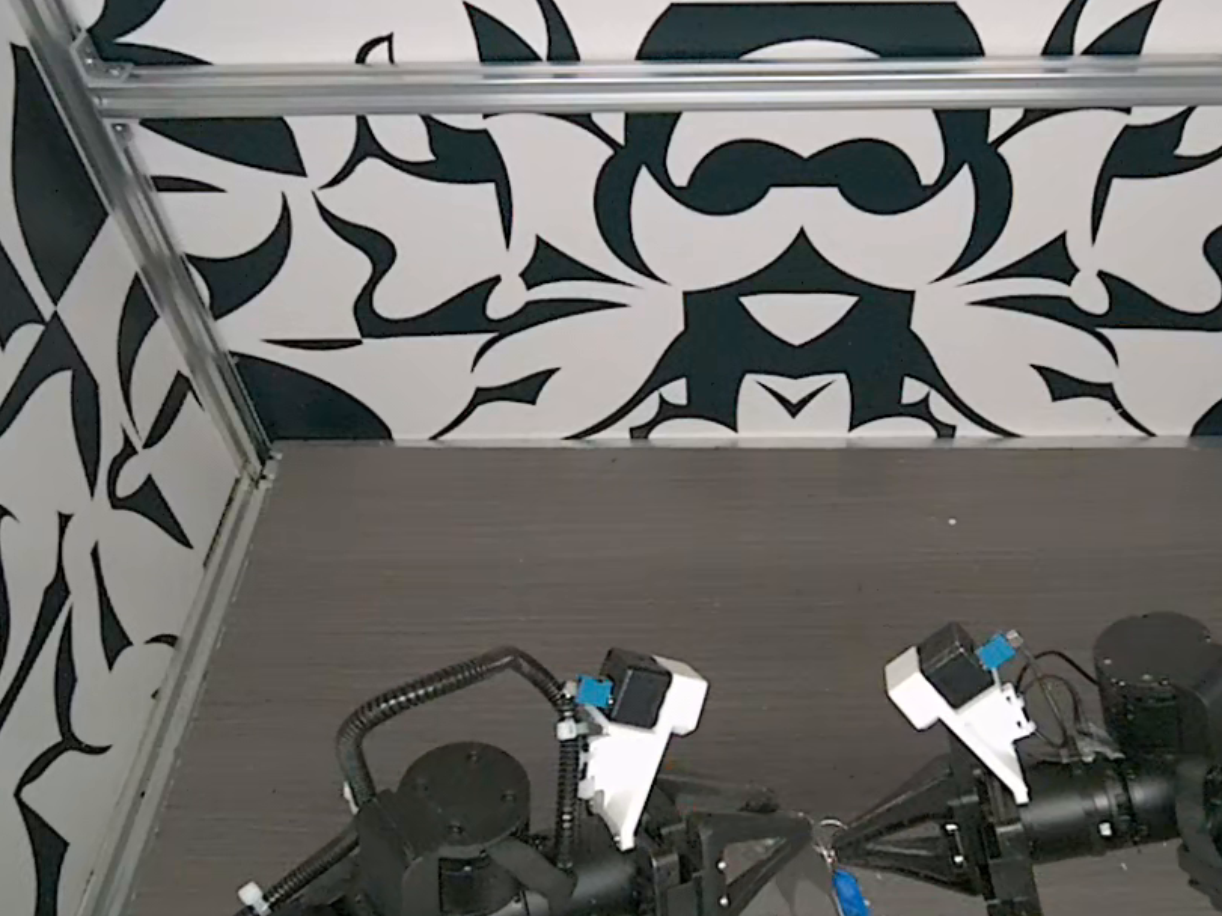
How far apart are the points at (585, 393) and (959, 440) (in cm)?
41.6
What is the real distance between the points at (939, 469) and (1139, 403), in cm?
22.8
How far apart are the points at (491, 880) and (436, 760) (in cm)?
5.8
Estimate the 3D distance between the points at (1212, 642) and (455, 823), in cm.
35.3
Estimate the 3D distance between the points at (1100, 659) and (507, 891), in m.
0.30
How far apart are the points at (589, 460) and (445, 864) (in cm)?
80.2
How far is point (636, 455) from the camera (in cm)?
126.2
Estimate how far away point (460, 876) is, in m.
0.48
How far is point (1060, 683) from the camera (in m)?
0.59
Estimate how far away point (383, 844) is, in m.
0.47
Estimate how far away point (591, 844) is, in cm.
56.4
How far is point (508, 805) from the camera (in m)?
0.49
